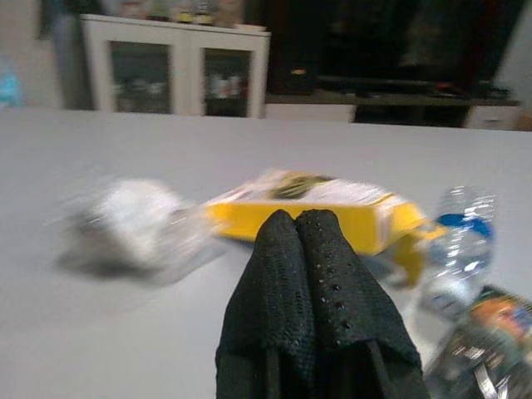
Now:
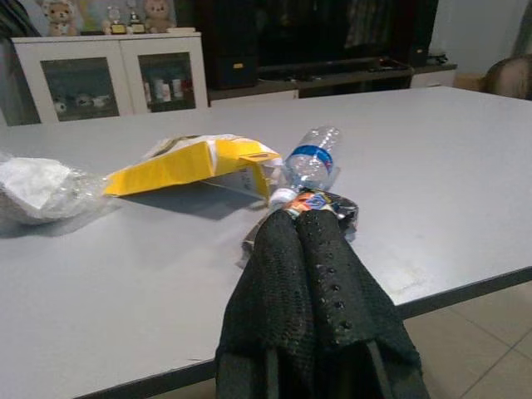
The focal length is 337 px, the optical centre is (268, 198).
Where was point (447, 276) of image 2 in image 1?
out of view
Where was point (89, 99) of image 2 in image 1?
[144, 84]
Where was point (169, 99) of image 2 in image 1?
[224, 96]
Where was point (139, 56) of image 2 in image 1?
[203, 49]
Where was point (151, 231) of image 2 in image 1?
hidden
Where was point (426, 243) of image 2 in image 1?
out of view
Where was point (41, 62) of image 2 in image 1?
[107, 42]
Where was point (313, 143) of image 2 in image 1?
[459, 211]
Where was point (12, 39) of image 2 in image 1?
[83, 15]
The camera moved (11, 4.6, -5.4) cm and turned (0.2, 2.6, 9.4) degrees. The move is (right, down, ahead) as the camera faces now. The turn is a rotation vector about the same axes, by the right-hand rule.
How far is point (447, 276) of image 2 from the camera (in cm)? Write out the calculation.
In image 1: out of view, so can't triangulate
Estimated depth ≈ 25.1 cm
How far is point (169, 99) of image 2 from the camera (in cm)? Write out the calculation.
In image 1: (224, 96)
Lens distortion: small
Corrected for the turn = (224, 96) rotated by (-0.2, -2.6, -9.4) degrees = (192, 106)
Shift in x = 192 - 169 = 23 px
Pixels from centre = 192 - 268 = -76 px
Depth = (focal length * move right - pixels from centre * move ahead) / shift = (337 * 11 - (-76) * (-5.4)) / 23 = (3707 - 410.4) / 23 = 3296.6 / 23 = 143.3 cm
